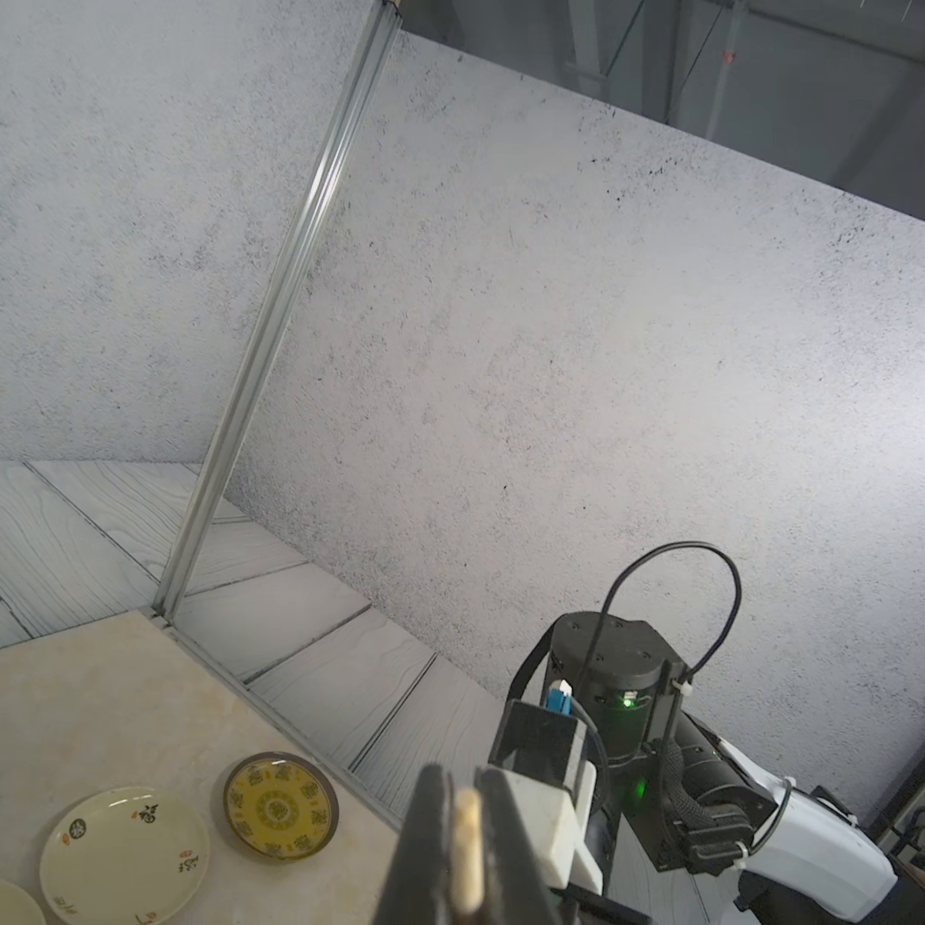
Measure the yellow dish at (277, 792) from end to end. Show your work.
True span ≈ 14.6 cm
Edge pixels: (224, 806), (338, 806)
Apparent span = 338 - 224 = 114 px
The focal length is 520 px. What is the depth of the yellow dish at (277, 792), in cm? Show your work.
Distance = focal length × true span / apparent span = 520 × 14.6 / 114 = 66.6 cm
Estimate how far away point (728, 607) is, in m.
0.643
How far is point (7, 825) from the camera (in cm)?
50.4
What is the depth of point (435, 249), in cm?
74.0
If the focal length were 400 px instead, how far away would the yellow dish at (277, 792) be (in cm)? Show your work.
Distance = focal length × true span / apparent span = 400 × 14.6 / 114 = 51.2 cm
